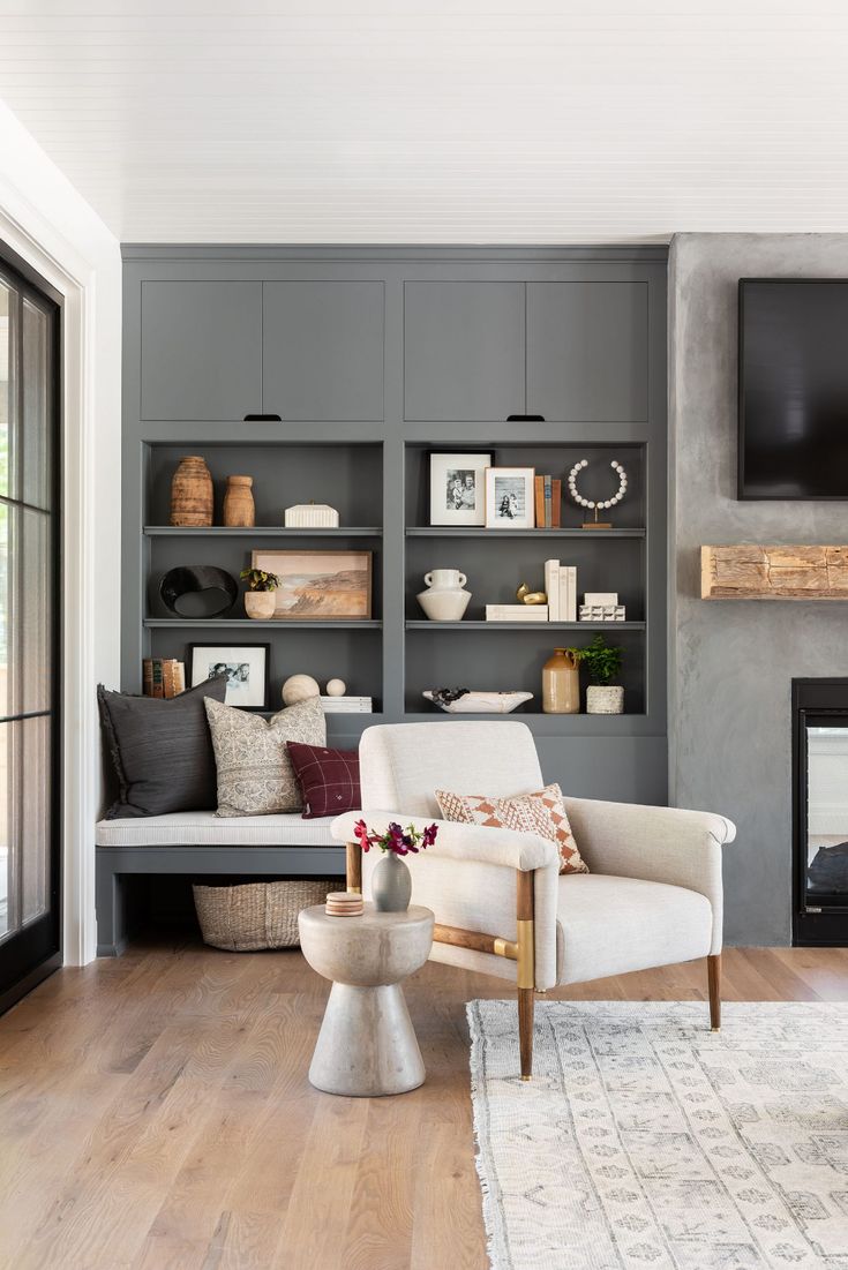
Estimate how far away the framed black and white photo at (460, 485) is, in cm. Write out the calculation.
Opposite edges: (460, 453), (460, 527)
Physical span ≈ 31.3 cm
Apparent span = 527 - 453 = 74 px
Focal length ≈ 1200 px
Depth = focal length * physical span / apparent span = 1200 * 31.3 / 74 = 507.6 cm
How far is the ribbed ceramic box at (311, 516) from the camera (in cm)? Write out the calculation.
Opposite edges: (284, 516), (339, 516)
Physical span ≈ 23.0 cm
Apparent span = 339 - 284 = 55 px
Depth = focal length * physical span / apparent span = 1200 * 23.0 / 55 = 501.8 cm
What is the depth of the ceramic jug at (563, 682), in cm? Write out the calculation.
Opposite edges: (560, 648), (561, 714)
Physical span ≈ 27.2 cm
Apparent span = sqrt((561 - 560)^2 + (714 - 648)^2) = 66 px
Depth = focal length * physical span / apparent span = 1200 * 27.2 / 66 = 494.5 cm
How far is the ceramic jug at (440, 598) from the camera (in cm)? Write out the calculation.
Opposite edges: (416, 597), (471, 597)
Physical span ≈ 22.8 cm
Apparent span = 471 - 416 = 55 px
Depth = focal length * physical span / apparent span = 1200 * 22.8 / 55 = 497.5 cm
